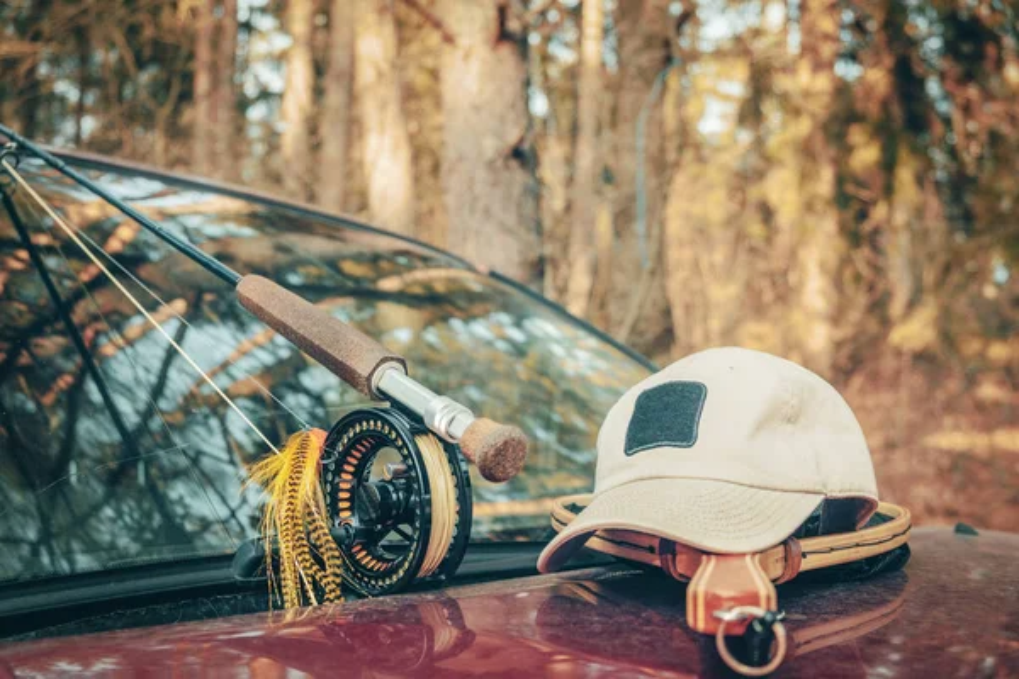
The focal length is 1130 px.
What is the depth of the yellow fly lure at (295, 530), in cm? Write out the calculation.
Edge pixels: (291, 434), (314, 605)
True size: about 25.2 cm
Size in the image = sqrt((314 - 291)^2 + (605 - 434)^2) = 173 px
Distance = focal length * true size / size in the image = 1130 * 25.2 / 173 = 164.6 cm
